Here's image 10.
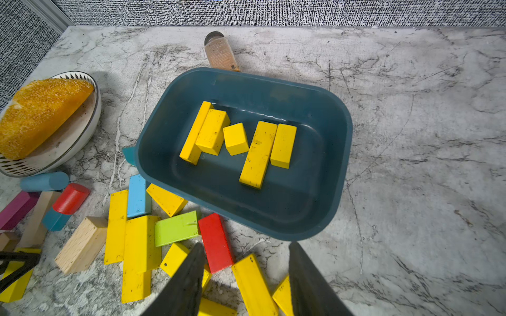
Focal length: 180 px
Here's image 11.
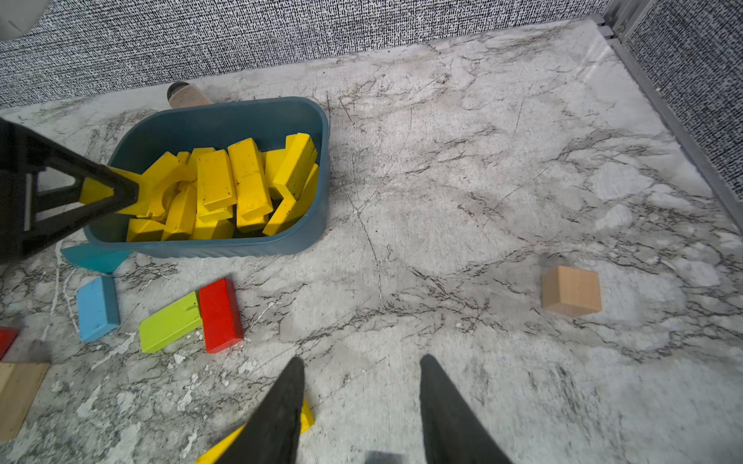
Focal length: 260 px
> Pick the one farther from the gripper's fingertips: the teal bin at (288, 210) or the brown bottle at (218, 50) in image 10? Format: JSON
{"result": "brown bottle"}
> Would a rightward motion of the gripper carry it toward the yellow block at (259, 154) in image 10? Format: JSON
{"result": true}
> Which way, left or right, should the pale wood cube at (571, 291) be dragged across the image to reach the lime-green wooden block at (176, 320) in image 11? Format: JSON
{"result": "left"}
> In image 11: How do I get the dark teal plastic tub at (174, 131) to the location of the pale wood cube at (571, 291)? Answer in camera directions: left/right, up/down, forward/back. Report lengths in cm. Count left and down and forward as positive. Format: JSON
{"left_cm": -39.8, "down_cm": 15.6, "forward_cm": -10.8}
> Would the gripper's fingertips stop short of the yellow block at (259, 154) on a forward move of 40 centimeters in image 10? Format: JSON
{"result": false}
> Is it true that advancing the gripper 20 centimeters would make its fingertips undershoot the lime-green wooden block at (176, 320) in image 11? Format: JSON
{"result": false}
